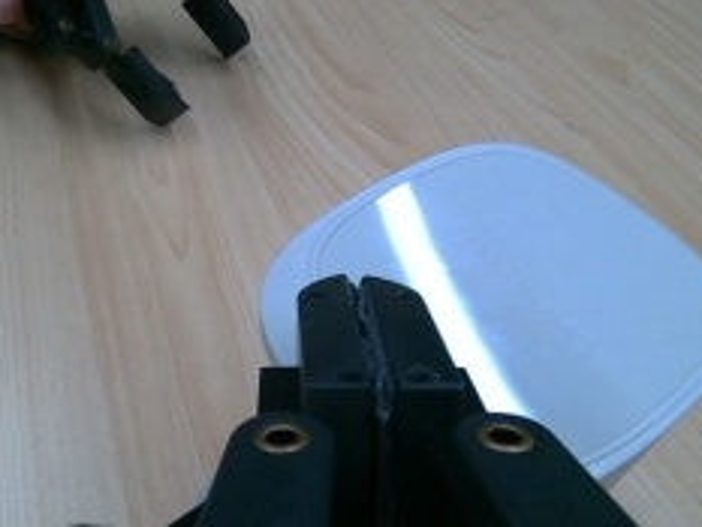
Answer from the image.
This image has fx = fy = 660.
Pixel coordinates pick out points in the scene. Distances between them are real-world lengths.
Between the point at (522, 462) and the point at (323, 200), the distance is 26 cm.
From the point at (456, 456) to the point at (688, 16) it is 52 cm.
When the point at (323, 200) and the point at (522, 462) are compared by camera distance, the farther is the point at (323, 200).
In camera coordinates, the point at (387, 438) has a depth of 8 cm.
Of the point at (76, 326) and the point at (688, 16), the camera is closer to the point at (76, 326).
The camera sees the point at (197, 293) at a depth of 27 cm.
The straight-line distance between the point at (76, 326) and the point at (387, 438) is 21 cm.
